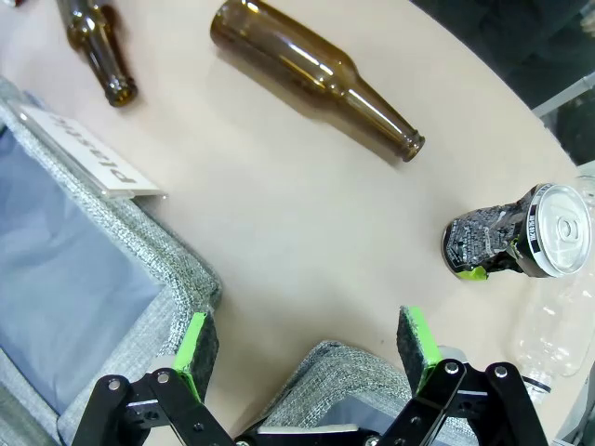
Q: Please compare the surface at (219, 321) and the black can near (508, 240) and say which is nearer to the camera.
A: black can near (508, 240)
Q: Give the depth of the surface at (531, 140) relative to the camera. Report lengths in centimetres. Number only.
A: 31.1
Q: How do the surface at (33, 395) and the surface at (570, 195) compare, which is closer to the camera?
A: surface at (570, 195)
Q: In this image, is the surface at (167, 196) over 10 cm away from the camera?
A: Yep.
